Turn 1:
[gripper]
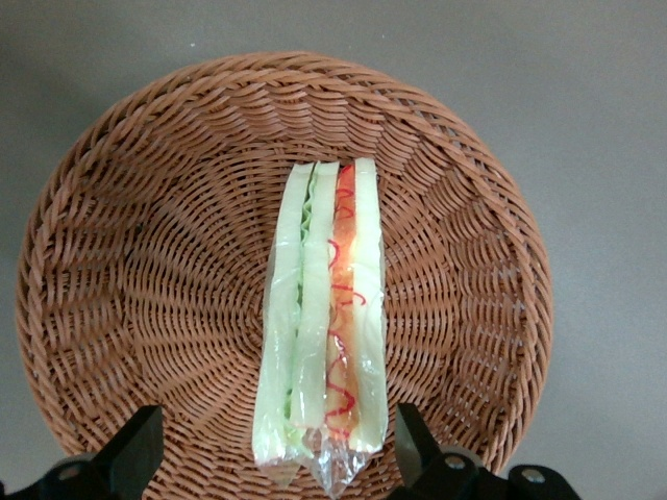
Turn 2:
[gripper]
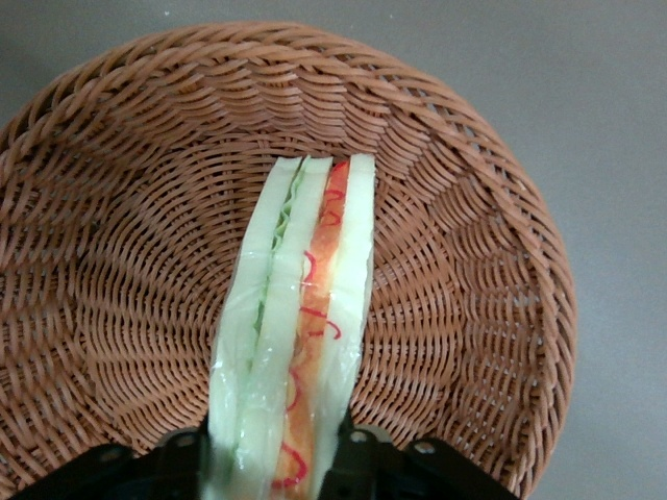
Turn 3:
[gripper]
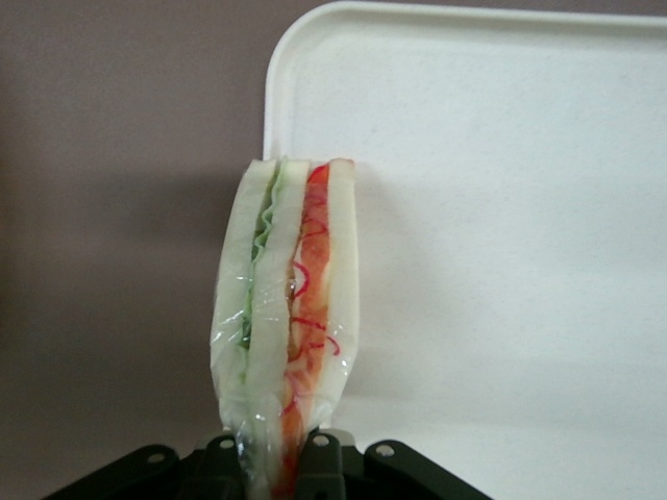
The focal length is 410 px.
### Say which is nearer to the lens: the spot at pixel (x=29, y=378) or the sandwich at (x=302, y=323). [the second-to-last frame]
sandwich at (x=302, y=323)

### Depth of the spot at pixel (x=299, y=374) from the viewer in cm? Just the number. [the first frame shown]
15.2

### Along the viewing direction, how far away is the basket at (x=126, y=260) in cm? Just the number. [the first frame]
25.8

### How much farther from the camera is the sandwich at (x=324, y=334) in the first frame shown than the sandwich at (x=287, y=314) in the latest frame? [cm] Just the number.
2.3

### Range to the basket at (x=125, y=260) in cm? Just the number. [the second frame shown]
21.7

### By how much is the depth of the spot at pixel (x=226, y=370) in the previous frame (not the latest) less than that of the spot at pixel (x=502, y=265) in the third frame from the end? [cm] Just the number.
9.0

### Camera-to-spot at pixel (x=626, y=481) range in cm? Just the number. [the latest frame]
21.6

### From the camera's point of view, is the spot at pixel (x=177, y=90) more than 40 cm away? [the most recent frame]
No.

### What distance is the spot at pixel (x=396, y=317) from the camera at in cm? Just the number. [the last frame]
20.6

